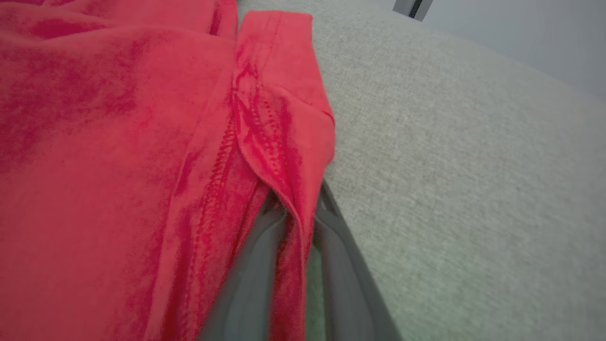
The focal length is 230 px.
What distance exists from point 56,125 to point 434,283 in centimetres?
16.1

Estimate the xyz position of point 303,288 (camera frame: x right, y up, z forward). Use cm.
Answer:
(0.0, -3.9, 7.5)

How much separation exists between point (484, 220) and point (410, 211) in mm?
35

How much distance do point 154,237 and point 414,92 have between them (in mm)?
151

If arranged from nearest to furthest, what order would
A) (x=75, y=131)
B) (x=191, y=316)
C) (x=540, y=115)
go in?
(x=191, y=316) → (x=75, y=131) → (x=540, y=115)

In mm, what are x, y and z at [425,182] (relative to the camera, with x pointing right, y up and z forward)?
(57, -6, 107)

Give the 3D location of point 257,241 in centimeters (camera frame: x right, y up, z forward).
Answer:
(-1.3, -2.2, 7.0)

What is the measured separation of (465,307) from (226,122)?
4.66 inches

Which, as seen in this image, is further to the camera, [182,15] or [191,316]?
[182,15]

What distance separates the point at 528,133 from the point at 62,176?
0.771 feet

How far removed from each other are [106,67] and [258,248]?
10.5 cm

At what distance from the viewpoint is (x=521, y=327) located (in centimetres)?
8.1

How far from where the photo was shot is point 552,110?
156 mm

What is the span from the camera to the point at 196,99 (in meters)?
0.11

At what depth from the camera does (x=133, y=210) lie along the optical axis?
8.2cm

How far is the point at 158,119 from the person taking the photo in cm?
9.9

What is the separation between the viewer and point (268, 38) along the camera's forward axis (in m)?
0.12

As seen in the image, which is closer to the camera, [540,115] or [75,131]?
[75,131]

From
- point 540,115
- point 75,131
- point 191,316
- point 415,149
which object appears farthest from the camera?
point 540,115

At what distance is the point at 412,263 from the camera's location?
88 millimetres

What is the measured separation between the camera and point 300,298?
0.08 m

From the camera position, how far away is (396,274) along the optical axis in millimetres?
86
